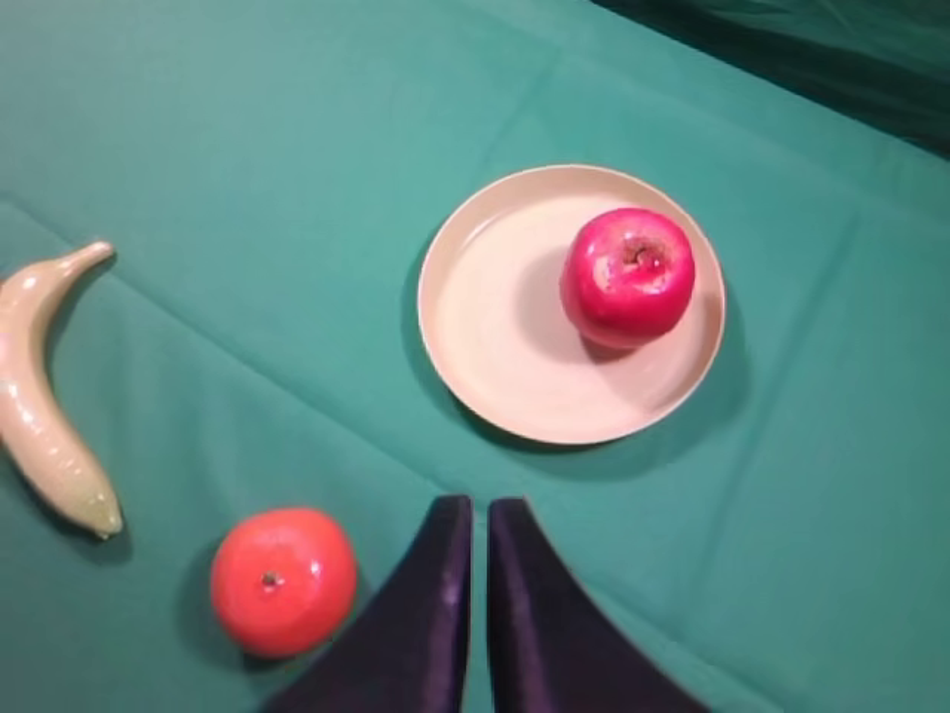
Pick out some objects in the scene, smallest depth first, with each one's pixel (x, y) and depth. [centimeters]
red apple: [282, 581]; 36.7 cm
red apple: [627, 278]; 39.1 cm
yellow banana: [49, 453]; 42.6 cm
pink plate: [493, 327]; 46.3 cm

